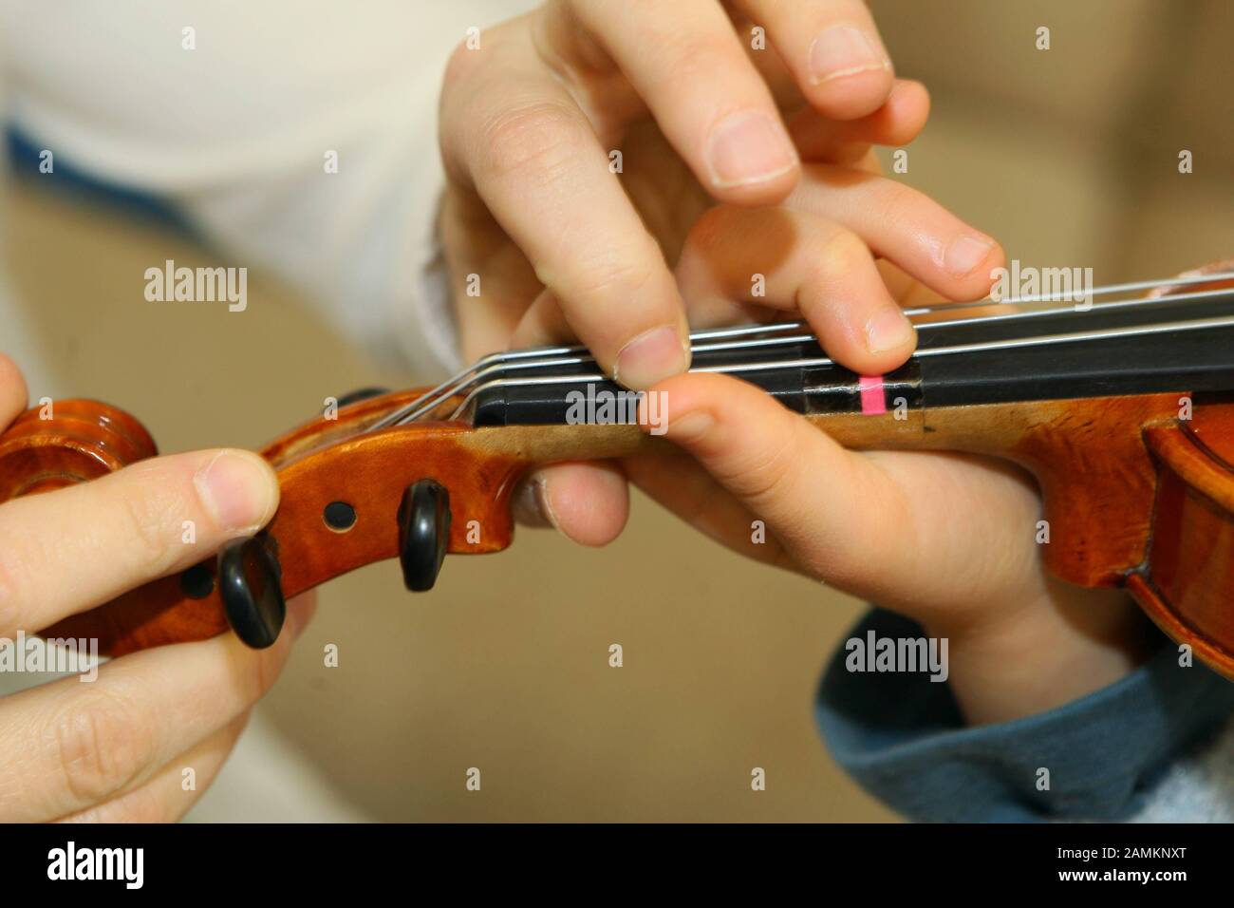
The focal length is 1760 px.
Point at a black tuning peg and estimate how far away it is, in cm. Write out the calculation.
Position in the image: (252, 591)
Opposite edges: (243, 539), (262, 649)
Size in pixels = sqrt((262 - 243)**2 + (649 - 539)**2) = 112 px
Real size ~ 1.7 cm
Depth = focal length * real size / size in pixels = 1760 * 1.7 / 112 = 26.7 cm
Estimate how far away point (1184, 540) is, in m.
0.267
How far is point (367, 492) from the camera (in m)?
0.283
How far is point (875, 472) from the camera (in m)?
0.286
